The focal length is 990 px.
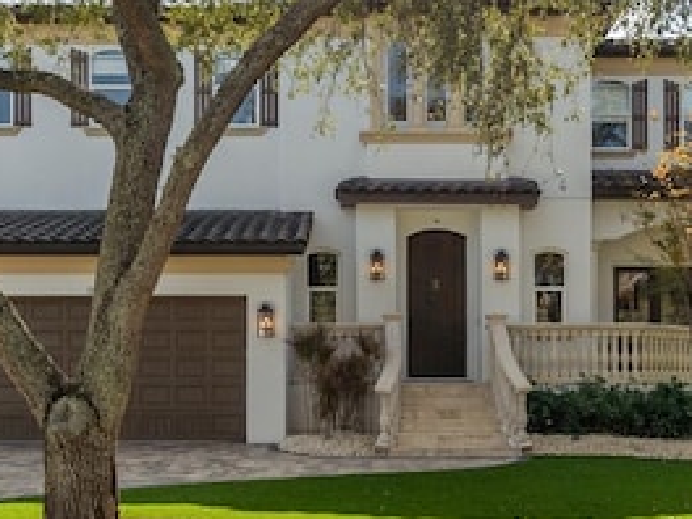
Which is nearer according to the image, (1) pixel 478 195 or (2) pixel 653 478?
(2) pixel 653 478

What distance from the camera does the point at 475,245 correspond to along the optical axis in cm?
1906

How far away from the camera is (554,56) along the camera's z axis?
63.4ft

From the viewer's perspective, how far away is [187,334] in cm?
1738

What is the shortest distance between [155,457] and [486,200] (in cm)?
757

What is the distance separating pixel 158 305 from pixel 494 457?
21.2ft

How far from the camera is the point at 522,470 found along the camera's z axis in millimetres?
13417

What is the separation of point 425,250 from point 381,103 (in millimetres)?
2961

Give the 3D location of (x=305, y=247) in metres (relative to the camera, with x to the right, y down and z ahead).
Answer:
(-0.73, -0.20, 17.49)

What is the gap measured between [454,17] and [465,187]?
6.97m

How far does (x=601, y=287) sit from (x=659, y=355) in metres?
3.59

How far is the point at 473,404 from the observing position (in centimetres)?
1701

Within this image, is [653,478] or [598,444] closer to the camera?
[653,478]

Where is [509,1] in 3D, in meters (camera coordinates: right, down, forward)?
(1.94, -3.07, 11.92)

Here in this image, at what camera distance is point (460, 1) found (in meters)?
11.6

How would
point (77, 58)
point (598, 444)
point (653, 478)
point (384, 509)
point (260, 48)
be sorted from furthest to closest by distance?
point (77, 58) → point (598, 444) → point (653, 478) → point (384, 509) → point (260, 48)

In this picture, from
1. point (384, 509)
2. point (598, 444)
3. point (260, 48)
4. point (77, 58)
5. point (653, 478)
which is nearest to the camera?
point (260, 48)

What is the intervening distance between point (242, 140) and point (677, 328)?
891 cm

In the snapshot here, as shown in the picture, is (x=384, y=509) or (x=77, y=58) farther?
(x=77, y=58)

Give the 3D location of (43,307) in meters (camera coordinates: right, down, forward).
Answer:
(-5.41, 0.87, 17.50)

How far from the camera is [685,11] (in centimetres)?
1195

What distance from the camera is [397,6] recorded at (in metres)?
11.9

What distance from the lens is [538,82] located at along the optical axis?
13.7 metres
